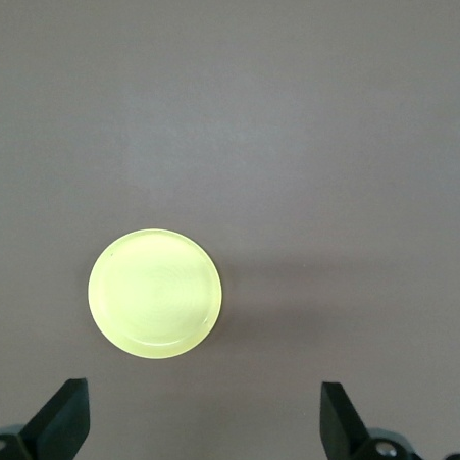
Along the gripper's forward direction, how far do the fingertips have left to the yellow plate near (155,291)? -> 15.7 inches
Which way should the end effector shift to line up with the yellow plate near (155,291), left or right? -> Left
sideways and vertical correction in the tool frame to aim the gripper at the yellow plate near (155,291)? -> 3.8 inches left, 2.0 inches down
